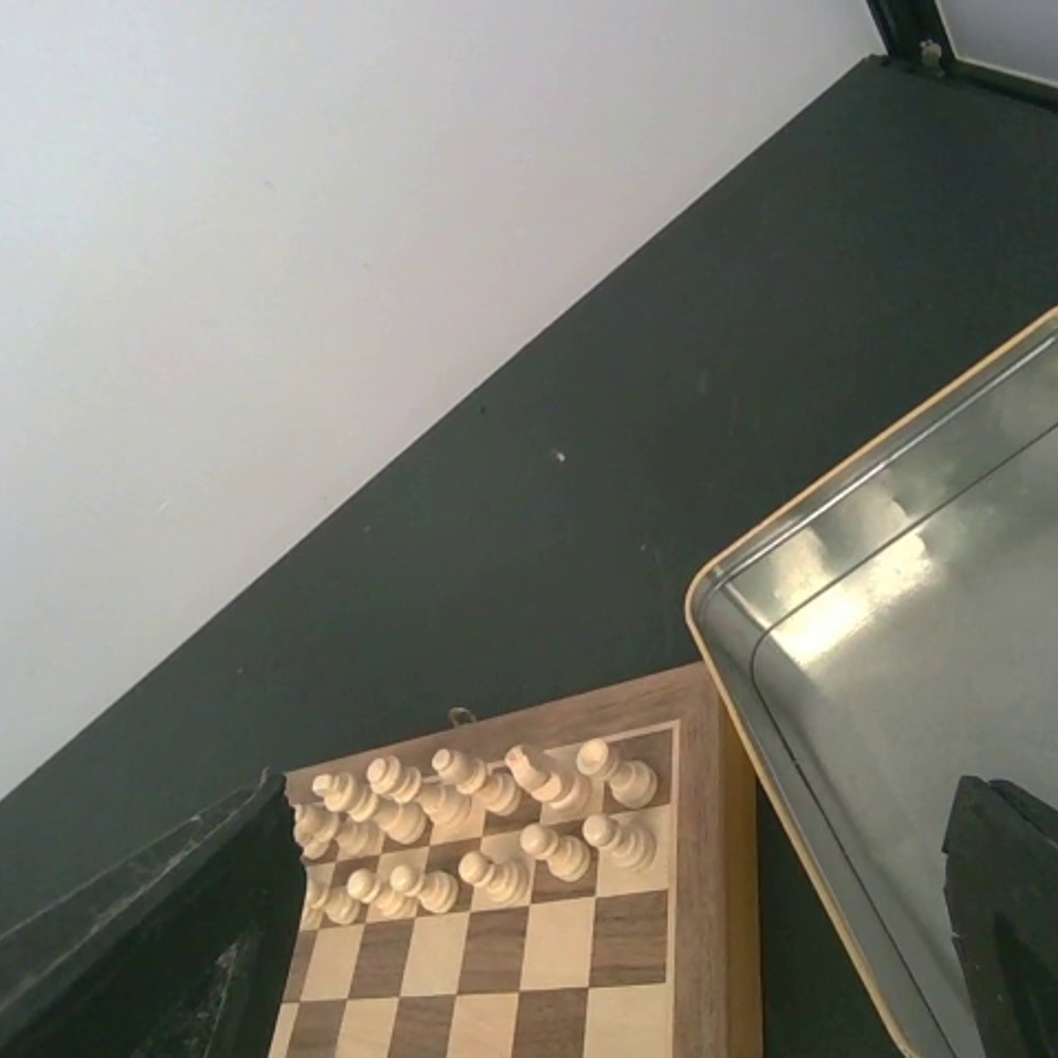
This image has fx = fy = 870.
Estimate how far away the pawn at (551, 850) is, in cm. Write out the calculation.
Physical size ≈ 2.7 cm
Endpoints: (521, 835), (586, 868)
Apparent size = √((586 - 521)² + (868 - 835)²) = 73 px
Depth = focal length · physical size / apparent size = 870 · 2.7 / 73 = 32.2 cm
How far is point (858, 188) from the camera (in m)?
0.498
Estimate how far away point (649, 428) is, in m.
0.486
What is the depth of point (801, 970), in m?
0.276
